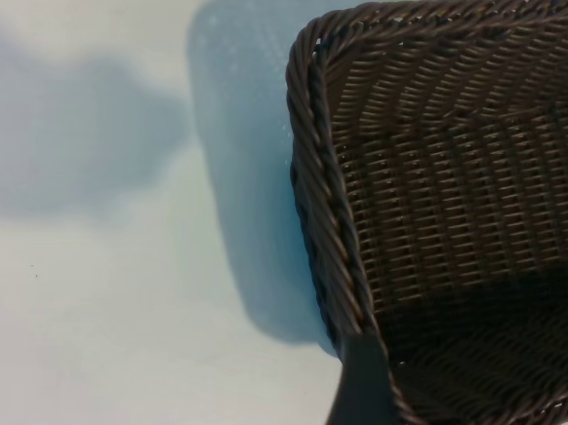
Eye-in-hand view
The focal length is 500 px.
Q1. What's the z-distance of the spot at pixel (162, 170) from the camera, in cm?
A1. 31.2 centimetres

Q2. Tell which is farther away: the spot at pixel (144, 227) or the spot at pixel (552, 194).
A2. The spot at pixel (552, 194)

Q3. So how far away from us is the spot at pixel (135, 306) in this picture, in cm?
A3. 29.9 centimetres

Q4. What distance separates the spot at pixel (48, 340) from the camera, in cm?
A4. 28.3 centimetres

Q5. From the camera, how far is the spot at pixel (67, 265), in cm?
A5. 29.0 centimetres

